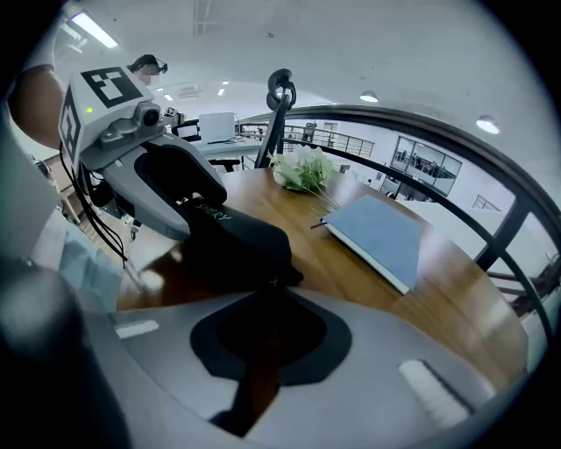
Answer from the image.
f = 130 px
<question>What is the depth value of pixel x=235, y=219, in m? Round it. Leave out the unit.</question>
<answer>0.12</answer>
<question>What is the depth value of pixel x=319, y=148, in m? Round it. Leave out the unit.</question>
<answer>0.30</answer>
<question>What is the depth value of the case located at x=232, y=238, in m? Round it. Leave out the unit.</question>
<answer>0.10</answer>
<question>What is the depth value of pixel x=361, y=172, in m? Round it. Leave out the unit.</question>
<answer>5.06</answer>
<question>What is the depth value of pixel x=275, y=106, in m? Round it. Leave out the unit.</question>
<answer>0.56</answer>
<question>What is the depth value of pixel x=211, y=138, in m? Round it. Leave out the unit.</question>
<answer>0.94</answer>
